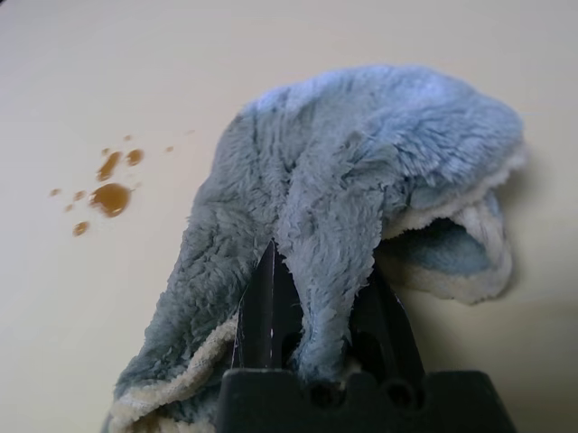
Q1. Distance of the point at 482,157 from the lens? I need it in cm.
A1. It's roughly 9.0 cm from the lens.

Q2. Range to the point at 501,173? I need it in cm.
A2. The depth is 9.3 cm.

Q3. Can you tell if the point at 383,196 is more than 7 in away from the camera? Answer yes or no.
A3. no

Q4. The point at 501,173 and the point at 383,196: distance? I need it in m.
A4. Somewhere around 0.033 m.

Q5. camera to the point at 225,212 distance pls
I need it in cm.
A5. 11.2 cm, roughly.

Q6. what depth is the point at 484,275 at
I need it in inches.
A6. The camera is 4.0 in from the point at 484,275.

